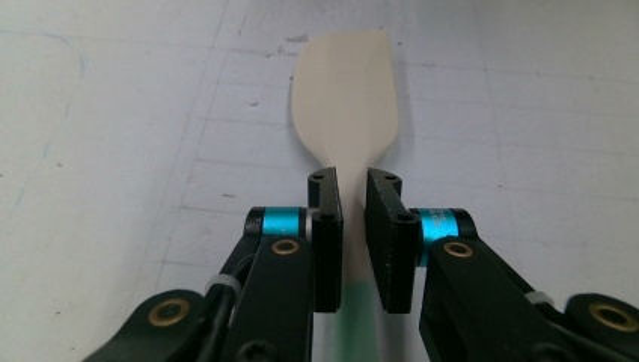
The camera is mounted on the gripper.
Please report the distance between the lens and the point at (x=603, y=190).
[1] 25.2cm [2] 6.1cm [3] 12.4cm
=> 3
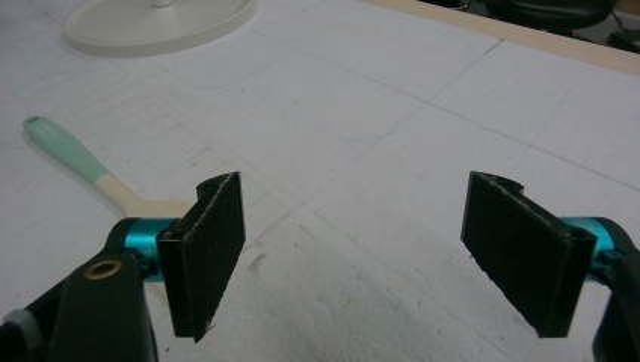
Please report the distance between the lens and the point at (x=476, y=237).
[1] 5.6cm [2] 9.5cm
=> 2
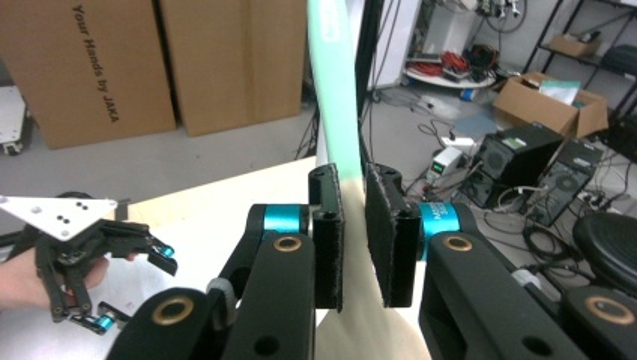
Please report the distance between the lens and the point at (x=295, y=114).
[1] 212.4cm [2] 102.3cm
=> 1
